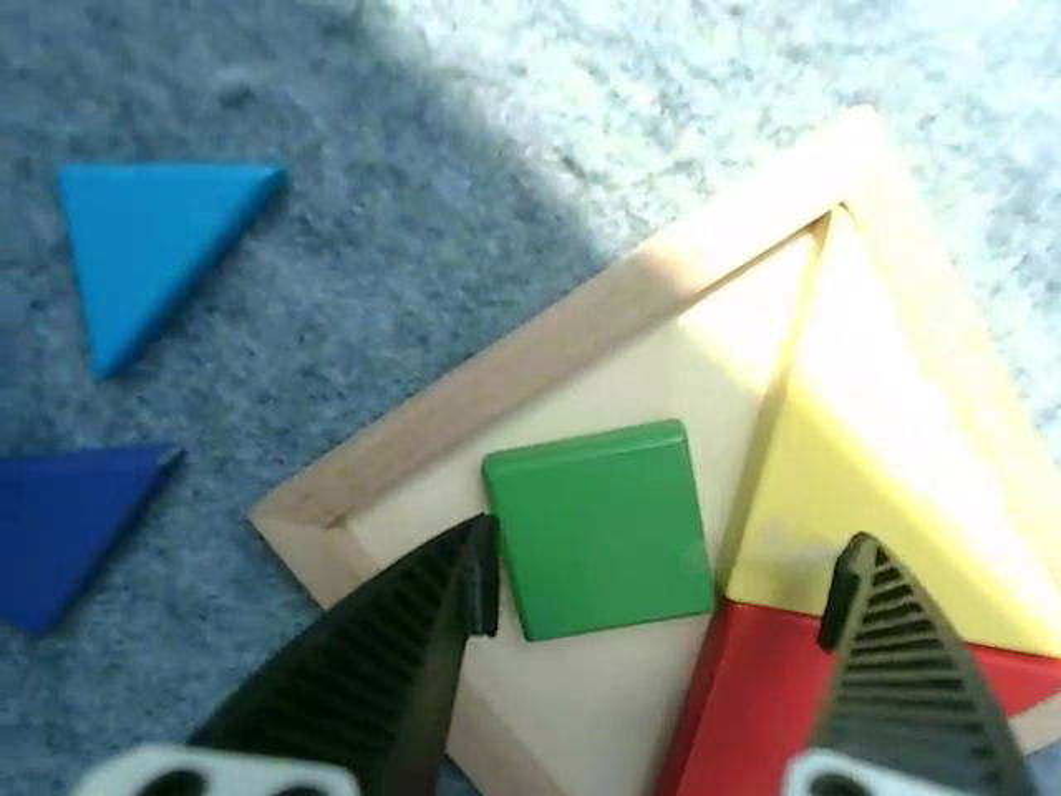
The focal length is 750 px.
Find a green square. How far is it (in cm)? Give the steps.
Pixel: (605, 528)
Edges: (581, 436), (616, 627)
Size in the image = sqrt((616 - 581)^2 + (627 - 436)^2) = 194 px
Real size: about 3.6 cm
Depth = focal length * real size / size in the image = 750 * 3.6 / 194 = 13.9 cm
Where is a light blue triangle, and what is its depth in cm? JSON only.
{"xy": [151, 232], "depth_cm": 11.7}
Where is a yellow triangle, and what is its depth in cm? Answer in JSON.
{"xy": [879, 450], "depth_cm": 12.6}
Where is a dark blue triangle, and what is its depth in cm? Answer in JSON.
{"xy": [67, 516], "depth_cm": 13.1}
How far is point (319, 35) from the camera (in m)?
0.12
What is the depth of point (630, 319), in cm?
12.4
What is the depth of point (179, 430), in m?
0.14
